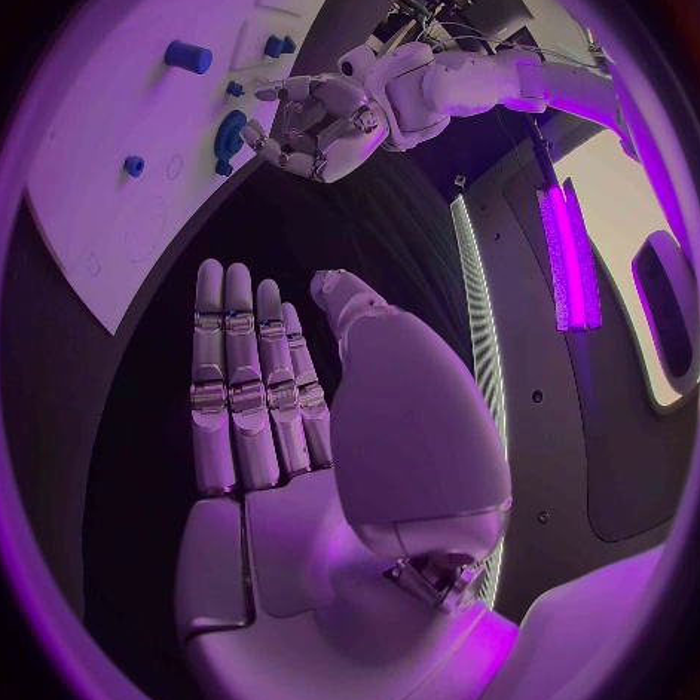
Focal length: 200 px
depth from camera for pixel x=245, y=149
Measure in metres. In this image, the depth of pixel x=245, y=149 is roughly 0.25 metres.
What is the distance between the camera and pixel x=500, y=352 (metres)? The distance between the lens and pixel x=500, y=352 is 1.58 metres.
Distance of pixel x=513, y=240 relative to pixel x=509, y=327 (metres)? The actual distance between pixel x=509, y=327 and pixel x=513, y=240 is close to 0.85 metres.
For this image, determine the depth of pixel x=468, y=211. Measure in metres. The z-distance from the camera to pixel x=468, y=211 is 2.39 metres.
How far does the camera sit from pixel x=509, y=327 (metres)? Pixel x=509, y=327 lies at roughly 1.54 metres from the camera.
